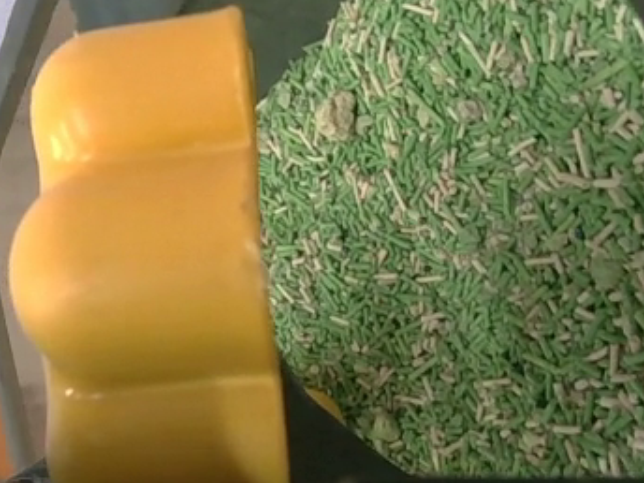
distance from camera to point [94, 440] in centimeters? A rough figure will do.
6 cm.
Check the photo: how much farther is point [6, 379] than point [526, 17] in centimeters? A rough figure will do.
4 cm.
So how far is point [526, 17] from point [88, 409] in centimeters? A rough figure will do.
15 cm.
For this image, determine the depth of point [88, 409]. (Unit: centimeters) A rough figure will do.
6 cm.
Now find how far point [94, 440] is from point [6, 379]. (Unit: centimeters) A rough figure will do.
18 cm.
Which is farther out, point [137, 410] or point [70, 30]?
Point [70, 30].
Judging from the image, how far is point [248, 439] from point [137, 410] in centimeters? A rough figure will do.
1 cm.
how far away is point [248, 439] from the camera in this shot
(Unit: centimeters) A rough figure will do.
6 cm.
